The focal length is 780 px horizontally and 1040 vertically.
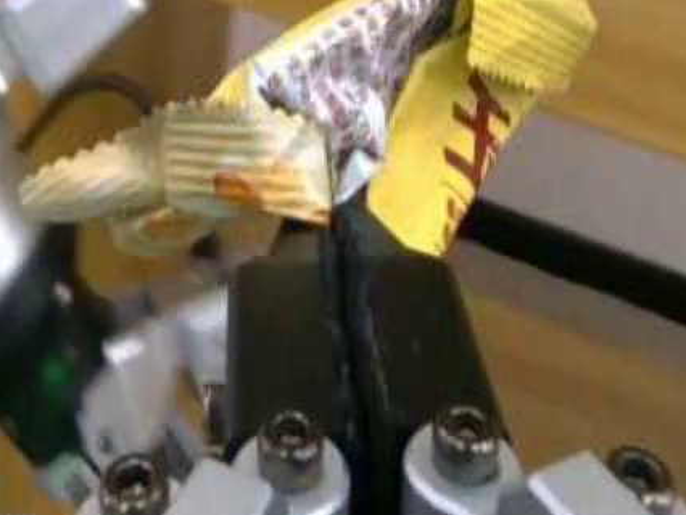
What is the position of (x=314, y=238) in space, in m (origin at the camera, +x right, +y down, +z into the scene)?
(-0.005, -0.003, 0.138)

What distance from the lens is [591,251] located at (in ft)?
3.416

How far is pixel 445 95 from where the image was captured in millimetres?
154

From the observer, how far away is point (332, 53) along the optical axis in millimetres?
146

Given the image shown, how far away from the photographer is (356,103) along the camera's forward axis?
148mm

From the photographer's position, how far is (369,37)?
0.488ft

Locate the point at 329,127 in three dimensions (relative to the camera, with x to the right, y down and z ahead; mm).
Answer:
(-3, -18, 145)

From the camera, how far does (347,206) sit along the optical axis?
144 mm

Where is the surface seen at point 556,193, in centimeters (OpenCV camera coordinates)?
(27.1, -6.2, 104.4)

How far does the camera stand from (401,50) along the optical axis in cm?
15.2

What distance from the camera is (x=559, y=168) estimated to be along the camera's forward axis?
1030mm

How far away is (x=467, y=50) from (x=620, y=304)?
0.931 metres

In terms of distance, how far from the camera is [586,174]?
40.37 inches
